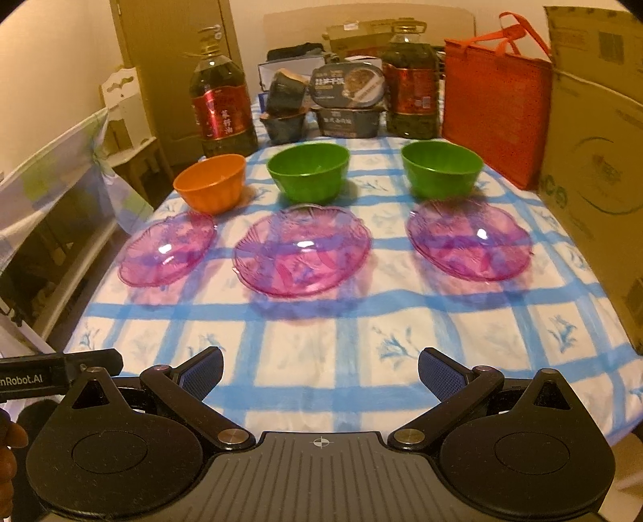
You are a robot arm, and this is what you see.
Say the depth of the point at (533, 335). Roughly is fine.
about 28 cm
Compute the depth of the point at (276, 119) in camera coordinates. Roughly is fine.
about 72 cm
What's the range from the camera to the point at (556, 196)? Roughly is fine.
about 42 cm
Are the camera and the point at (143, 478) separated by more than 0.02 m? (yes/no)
yes
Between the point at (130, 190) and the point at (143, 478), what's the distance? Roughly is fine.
about 114 cm
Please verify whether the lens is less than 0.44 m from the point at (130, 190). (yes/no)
no
